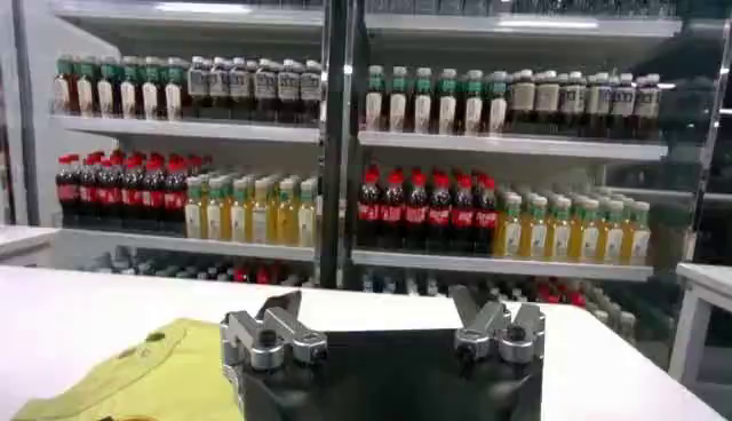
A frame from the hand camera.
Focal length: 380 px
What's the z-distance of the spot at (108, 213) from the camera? 121.5cm
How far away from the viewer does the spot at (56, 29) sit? 174.5cm
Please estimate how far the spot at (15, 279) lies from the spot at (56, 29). 172.7cm
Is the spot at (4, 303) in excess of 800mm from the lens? no
